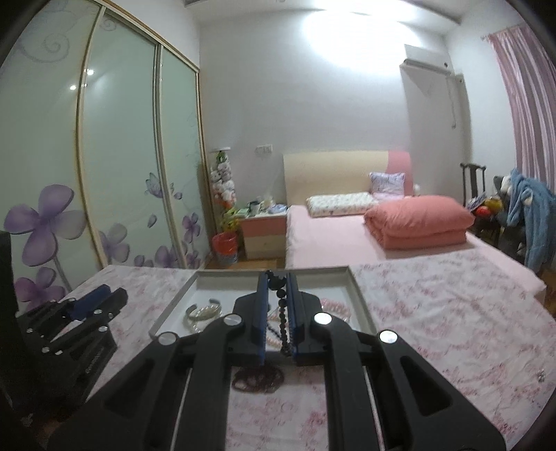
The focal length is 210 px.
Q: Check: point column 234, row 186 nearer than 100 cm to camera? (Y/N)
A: N
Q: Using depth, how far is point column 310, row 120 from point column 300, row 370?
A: My estimate is 232 cm.
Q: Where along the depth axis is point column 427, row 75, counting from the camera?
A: Roughly 176 cm from the viewpoint.
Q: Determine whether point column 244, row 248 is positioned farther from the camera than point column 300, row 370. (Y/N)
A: Y
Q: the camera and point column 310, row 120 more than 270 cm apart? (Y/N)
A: N
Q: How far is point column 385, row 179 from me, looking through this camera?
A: It's about 204 cm away.
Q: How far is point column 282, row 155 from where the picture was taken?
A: That's 223 cm.
